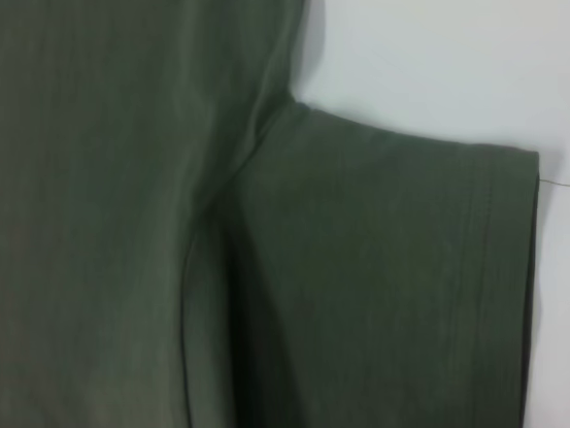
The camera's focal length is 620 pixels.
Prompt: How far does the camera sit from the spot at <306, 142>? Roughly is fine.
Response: 9 inches, roughly.

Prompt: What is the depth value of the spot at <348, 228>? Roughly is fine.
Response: 9 inches or so.

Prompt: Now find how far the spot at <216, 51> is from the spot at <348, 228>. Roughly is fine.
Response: Best guess: 4 inches.

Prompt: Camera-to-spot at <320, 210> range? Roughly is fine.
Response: That's 9 inches.

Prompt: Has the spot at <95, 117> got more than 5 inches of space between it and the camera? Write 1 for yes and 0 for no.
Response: 1

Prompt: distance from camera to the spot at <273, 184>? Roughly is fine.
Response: Looks like 9 inches.

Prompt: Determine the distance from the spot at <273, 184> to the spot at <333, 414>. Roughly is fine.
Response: I get 3 inches.

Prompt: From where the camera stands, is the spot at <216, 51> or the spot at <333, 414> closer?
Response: It's the spot at <333, 414>.

